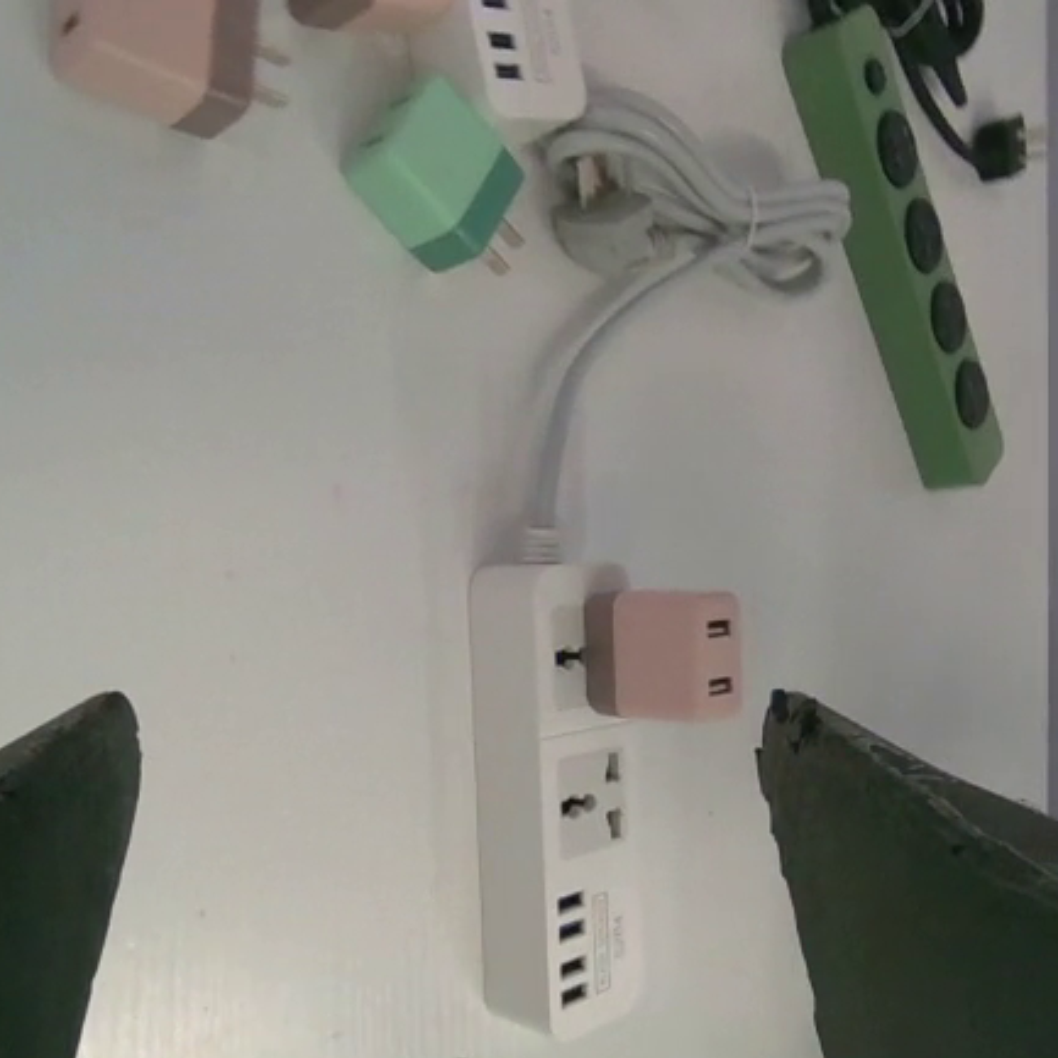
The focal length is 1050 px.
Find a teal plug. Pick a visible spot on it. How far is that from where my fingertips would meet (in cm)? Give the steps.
Where the fingertips would meet: pixel (449, 715), depth ~ 14.9 cm
Teal plug: pixel (436, 177), depth ~ 31.9 cm
Ahead = object depth - fingertip depth = 31.9 - 14.9 = 17.0 cm
Right of the fingertips ~ -0.6 cm
Down from the fingertips ~ -14.4 cm
Total distance = sqrt(ahead**2 + right**2 + down**2) = sqrt(17.0**2 + (-0.6)**2 + (-14.4)**2) = 22.3 cm
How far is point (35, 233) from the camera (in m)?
0.264
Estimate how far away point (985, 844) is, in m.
0.089
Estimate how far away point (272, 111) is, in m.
0.311
